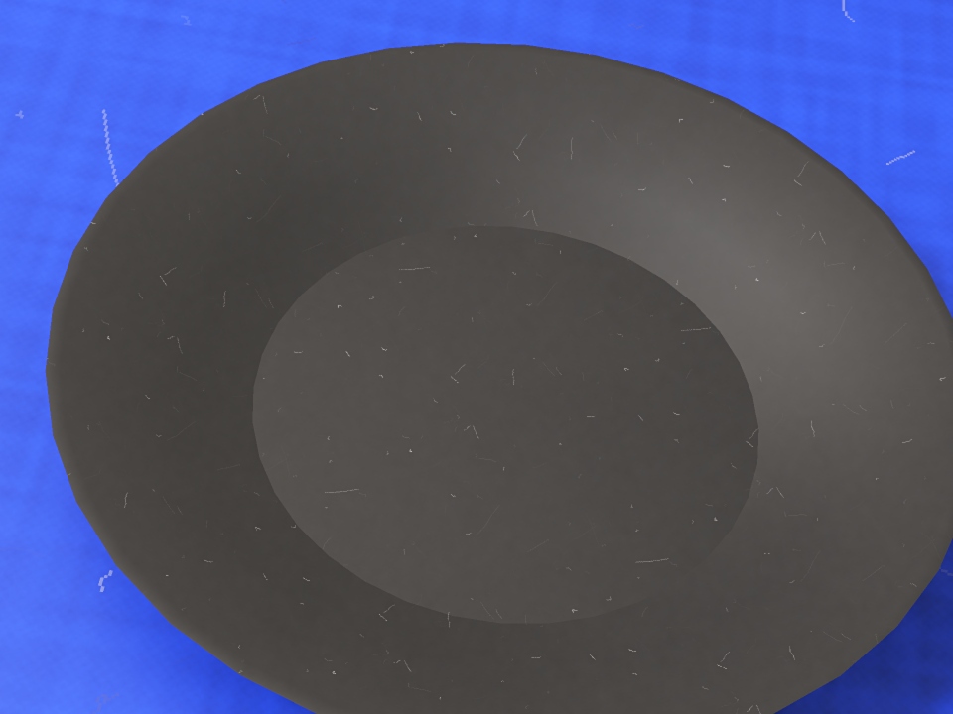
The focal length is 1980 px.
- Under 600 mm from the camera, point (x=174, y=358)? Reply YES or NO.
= YES
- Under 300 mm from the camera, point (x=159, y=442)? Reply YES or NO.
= NO
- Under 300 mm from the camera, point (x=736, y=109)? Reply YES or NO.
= NO
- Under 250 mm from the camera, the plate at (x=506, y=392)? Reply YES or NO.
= NO
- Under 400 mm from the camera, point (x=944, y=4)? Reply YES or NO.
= NO
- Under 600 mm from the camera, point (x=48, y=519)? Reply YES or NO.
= YES
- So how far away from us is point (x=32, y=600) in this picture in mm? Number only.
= 399
